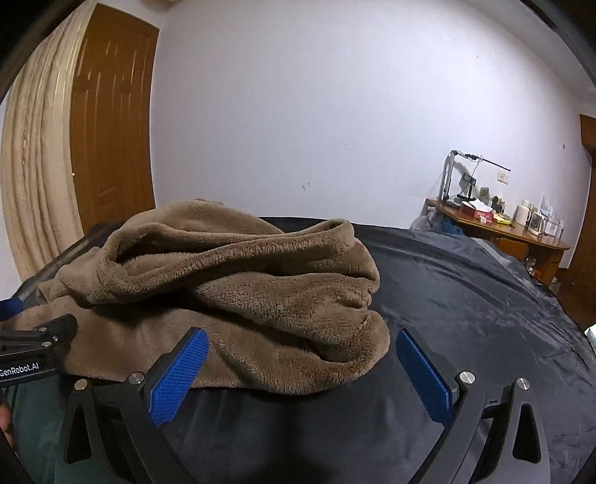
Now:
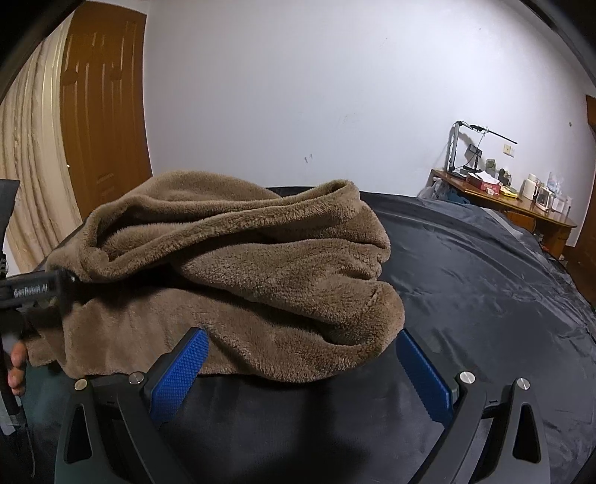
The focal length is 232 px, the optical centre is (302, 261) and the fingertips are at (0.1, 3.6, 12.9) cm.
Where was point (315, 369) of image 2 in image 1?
[313, 382]
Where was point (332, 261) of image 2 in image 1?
[330, 292]
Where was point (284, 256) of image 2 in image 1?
[290, 287]
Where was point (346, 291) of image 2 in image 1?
[341, 318]
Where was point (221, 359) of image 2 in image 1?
[228, 374]
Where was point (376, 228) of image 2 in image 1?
[367, 261]
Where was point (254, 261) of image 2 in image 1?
[265, 290]
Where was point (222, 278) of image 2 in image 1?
[236, 303]
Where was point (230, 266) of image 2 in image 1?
[244, 293]
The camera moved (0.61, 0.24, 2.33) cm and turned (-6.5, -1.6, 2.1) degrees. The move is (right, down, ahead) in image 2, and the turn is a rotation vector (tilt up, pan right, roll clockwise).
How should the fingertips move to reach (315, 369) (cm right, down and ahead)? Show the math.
In image 1: (313, 382)
Lens distortion: too large to triangulate
Depth by eye: about 11.8 cm
Right of the camera: about 0.7 cm
Down from the camera: about 5.9 cm
Offset = (right, down, depth) - fingertips = (0.7, 5.9, 11.8) - (0.1, 3.6, 12.9) = (0.6, 2.3, -1.1) cm
Would the fingertips close on that exact spot? no
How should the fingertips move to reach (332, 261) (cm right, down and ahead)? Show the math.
In image 1: (330, 292)
Lens distortion: small
Without the rotation = (330, 292) rotated by (6.5, 1.6, -2.1) degrees = (337, 264)
Shift in x = 337 - 332 = 5 px, too small to triangulate
Depth by eye: about 12.5 cm
Right of the camera = (x - centre x) * depth / focal length = (332 - 302) * 12.5 / 232 = 1.6 cm
Down from the camera = (y - centre y) * depth / focal length = (261 - 261) * 12.5 / 232 = 0.0 cm
Offset = (right, down, depth) - fingertips = (1.6, 0.0, 12.5) - (0.1, 3.6, 12.9) = (1.5, -3.6, -0.4) cm
Would the fingertips close on that exact spot? no
